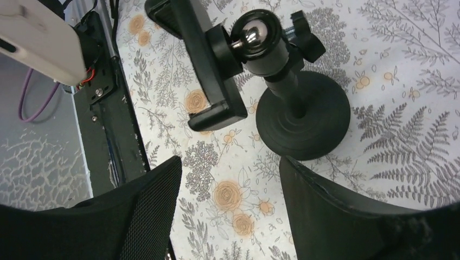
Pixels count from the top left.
- the phone stand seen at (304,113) from gripper fingertips: 15cm
